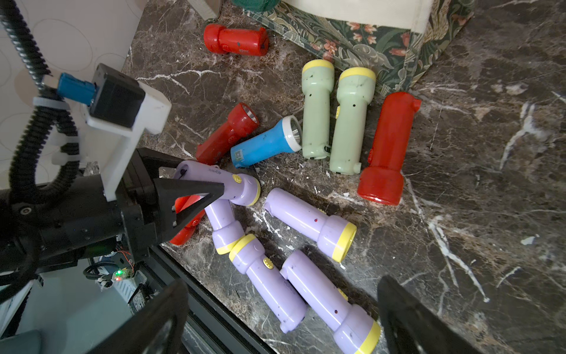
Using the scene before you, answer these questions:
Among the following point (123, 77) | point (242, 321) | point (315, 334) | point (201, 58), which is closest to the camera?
point (123, 77)

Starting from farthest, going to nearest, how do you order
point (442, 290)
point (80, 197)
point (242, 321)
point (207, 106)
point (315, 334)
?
point (207, 106), point (242, 321), point (315, 334), point (442, 290), point (80, 197)

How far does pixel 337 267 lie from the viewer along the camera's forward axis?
0.849 ft

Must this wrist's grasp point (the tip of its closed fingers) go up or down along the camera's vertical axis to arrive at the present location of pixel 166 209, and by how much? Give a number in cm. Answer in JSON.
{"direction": "up", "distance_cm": 2.0}

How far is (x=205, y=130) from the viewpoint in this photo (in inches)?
15.36

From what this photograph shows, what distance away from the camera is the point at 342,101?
252 millimetres

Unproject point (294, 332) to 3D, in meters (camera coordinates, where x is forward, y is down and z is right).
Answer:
(0.269, 0.198, 0.016)

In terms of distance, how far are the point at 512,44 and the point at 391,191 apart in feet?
0.676

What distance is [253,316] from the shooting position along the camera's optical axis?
11.62 inches

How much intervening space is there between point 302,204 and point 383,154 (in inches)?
4.33

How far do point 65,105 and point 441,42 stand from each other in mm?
361

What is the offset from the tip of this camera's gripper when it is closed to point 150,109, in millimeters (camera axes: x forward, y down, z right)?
(56, -98, -101)

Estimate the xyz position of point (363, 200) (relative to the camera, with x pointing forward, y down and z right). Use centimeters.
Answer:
(25.8, 3.0, 10.6)

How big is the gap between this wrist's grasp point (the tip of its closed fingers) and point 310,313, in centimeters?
21.0

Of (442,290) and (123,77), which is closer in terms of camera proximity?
(123,77)

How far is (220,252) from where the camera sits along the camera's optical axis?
0.950ft

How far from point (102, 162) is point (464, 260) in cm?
35.6

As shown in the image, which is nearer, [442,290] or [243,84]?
[442,290]

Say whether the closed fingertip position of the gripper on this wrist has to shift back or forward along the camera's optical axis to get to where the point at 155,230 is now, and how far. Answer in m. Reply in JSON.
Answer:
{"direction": "forward", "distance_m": 0.090}

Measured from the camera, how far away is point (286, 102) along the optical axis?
32.5cm

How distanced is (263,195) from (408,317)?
25.7 centimetres

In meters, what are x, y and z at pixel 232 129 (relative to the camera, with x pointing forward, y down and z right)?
(0.318, -0.069, -0.079)

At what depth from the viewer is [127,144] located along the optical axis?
0.153 metres

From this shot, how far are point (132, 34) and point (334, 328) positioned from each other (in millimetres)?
840

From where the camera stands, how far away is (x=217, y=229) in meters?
0.295

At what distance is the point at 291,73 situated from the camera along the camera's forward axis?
0.330 metres

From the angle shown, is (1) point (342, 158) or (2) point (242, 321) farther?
(2) point (242, 321)
